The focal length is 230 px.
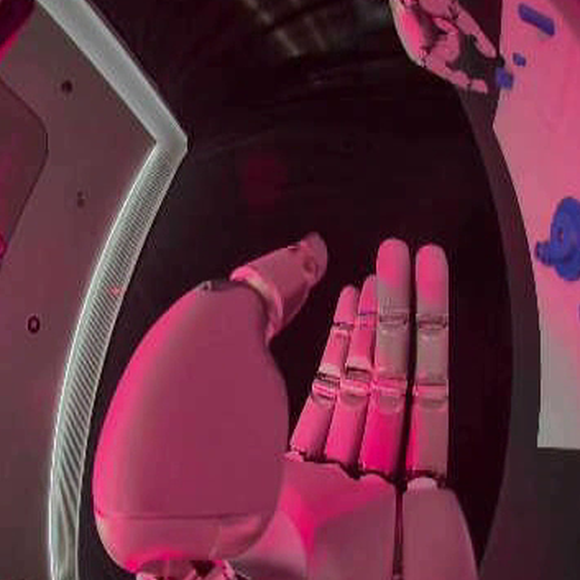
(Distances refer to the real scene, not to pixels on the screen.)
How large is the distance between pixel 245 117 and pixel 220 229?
0.813 metres

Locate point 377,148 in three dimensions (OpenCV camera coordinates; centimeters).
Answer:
(40.9, -54.2, 95.1)

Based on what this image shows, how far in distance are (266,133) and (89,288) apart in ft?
4.396

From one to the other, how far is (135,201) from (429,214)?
5.585ft

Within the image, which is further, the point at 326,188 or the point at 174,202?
the point at 174,202

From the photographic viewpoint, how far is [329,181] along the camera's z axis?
95.9 centimetres

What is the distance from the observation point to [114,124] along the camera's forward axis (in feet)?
3.671

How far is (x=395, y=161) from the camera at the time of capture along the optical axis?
894 millimetres

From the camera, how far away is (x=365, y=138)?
3.255ft

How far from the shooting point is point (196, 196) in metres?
1.246

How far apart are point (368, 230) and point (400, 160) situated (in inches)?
14.15

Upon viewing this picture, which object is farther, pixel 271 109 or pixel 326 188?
pixel 271 109

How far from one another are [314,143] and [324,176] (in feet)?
0.719

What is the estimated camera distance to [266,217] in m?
0.993

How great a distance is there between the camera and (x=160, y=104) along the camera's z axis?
1309 millimetres

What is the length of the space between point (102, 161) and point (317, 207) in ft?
4.655

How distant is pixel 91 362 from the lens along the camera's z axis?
3.138 feet

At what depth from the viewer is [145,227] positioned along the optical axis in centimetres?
130.3

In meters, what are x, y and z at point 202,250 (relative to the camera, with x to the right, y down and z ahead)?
(-0.427, -0.164, 1.054)

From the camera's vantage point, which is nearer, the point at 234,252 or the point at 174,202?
the point at 234,252

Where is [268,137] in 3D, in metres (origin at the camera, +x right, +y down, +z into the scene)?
(-0.117, -0.729, 1.225)
